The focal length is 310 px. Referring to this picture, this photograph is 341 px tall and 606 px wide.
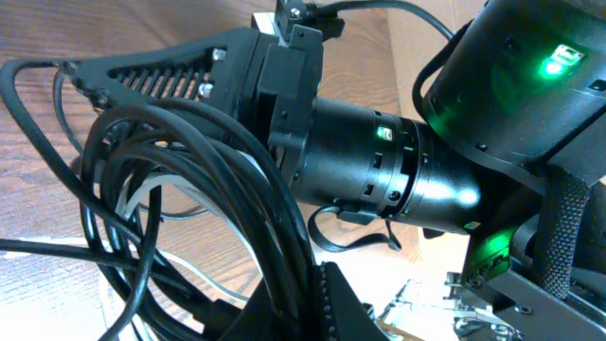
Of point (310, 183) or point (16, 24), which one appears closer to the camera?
point (310, 183)

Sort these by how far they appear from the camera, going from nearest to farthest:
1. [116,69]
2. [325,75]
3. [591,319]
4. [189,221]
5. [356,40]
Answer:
[591,319] → [116,69] → [189,221] → [325,75] → [356,40]

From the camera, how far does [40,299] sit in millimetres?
269

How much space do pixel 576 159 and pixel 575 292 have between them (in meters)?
0.053

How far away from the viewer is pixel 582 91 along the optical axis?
86 mm

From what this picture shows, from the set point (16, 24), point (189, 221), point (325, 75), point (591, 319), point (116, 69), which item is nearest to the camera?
point (591, 319)

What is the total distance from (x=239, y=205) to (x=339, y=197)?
6.8 cm

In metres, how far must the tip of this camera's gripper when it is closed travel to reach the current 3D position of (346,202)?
0.053

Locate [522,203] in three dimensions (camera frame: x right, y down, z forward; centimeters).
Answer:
(9.3, 1.4, 13.0)

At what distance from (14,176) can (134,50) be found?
0.172 meters

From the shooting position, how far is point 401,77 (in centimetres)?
88.3

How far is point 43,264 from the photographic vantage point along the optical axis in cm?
27.1

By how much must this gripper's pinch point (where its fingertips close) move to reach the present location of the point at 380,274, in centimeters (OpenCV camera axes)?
(18.4, 21.8, 65.3)

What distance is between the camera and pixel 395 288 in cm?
80.8

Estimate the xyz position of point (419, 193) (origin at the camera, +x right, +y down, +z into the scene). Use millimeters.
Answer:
(51, 10, 135)

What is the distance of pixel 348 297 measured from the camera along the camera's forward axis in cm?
7.1

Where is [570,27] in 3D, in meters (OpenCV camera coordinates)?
(0.070, -0.038, 0.080)

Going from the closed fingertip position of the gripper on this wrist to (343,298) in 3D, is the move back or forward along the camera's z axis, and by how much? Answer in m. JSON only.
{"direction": "back", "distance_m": 0.025}

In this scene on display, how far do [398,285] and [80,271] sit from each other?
0.732 metres

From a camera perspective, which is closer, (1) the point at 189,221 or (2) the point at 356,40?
(1) the point at 189,221

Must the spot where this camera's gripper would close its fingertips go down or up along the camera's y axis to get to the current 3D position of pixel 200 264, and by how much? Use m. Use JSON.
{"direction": "down", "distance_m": 0.085}

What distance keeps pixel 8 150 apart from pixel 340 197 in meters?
0.295

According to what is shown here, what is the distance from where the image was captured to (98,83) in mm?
131

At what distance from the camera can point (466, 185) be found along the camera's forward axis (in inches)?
5.36

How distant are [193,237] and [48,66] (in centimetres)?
22.8

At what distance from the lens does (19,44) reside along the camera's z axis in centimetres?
26.8
